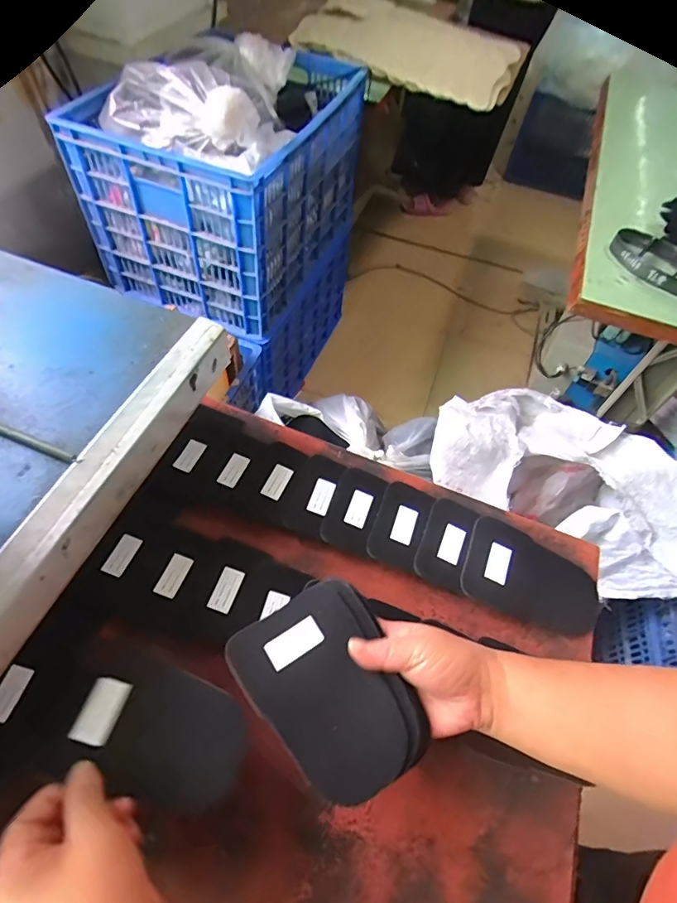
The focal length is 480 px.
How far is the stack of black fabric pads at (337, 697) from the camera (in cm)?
34.9
